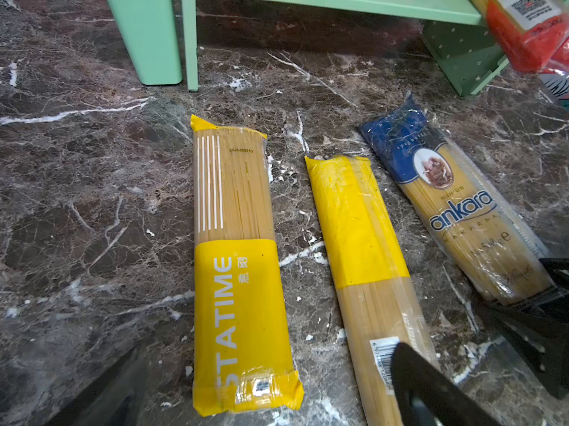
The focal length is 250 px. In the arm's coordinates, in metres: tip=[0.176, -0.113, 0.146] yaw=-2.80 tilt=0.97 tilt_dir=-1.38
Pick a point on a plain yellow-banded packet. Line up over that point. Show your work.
Plain yellow-banded packet: pixel (246, 378)
Where the gripper would land: (235, 357)
Gap right in the image ≈ 0.009 m
Gap up in the image ≈ -0.013 m
Image right, in the arm's axes = (cos(yaw), sin(yaw)) = (cos(-2.80), sin(-2.80)) = (-0.942, -0.335)
Image up, in the arm's axes = (-sin(yaw), cos(yaw)) = (0.335, -0.942)
Move = gap right × image right + gap up × image up = 0.009 × (-0.942, -0.335) + (-0.013) × (0.335, -0.942) = (-0.013, 0.009) m
Goal = tip + move = (0.176, -0.113) + (-0.013, 0.009) = (0.163, -0.104) m
Length of the move = √((-0.013)² + 0.009²) = 0.016 m
Lined up before the move (within 0.02 m)? 0.016 < 0.02, so yes
